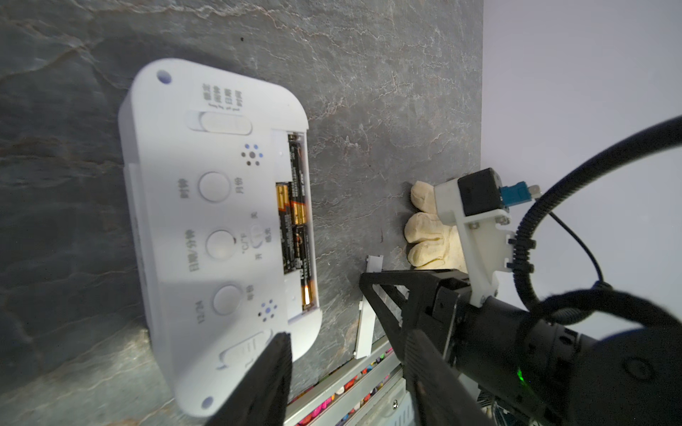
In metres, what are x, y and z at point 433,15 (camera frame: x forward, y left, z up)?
(0.348, -0.130, 0.265)

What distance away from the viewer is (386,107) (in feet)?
0.874

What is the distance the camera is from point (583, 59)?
1.546ft

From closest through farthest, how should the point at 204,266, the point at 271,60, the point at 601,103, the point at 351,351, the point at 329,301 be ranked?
the point at 204,266 → the point at 271,60 → the point at 329,301 → the point at 351,351 → the point at 601,103

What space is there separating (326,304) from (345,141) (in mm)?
136

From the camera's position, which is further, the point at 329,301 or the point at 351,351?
the point at 351,351

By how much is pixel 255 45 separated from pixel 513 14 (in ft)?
2.104

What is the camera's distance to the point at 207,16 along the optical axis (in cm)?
13.5

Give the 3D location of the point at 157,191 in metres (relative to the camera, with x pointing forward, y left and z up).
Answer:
(0.084, 0.065, 0.006)

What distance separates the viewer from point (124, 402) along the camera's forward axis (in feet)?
0.374

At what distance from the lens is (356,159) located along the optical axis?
0.758ft

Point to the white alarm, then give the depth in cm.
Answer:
[207, 207], 9.5 cm

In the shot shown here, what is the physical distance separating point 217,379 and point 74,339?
0.210 ft

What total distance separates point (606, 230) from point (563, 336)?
51.5 cm

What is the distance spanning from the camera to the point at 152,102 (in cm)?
8.3

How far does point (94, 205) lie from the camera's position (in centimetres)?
10.5

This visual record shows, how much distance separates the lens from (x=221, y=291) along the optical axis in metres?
0.100

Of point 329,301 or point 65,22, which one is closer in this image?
point 65,22
